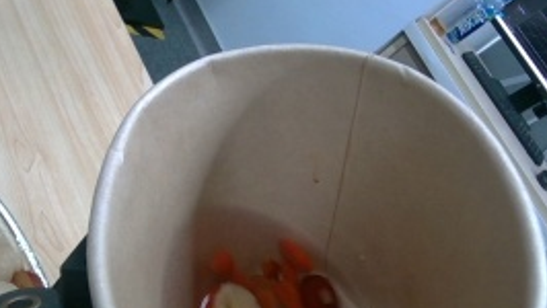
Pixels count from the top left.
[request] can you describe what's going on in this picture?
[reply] the camera is looking down into a big paper container with some orange and red pieces at the bottom. there's a light wood-grain surface on the left, and a desk with a keyboard and other computer gear in the top right.
[request] The point at x=251, y=87: more than 20cm from the lens or not? True or false?
[reply] false
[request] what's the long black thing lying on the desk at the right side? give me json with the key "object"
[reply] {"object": "keyboard"}
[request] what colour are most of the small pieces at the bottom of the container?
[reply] they're mostly orange.
[request] what is distance between the cup seen at x=313, y=148 and the point at x=297, y=216
[reply] about 2.9cm
[request] Would you say the point at x=334, y=163 or the point at x=531, y=27 is farther from the camera?
[reply] the point at x=531, y=27
[request] What is the depth value of the cup seen at x=313, y=148?
[reply] about 11.8cm
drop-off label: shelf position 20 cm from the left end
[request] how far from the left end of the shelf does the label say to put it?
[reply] the label says 20 cm from the left end.
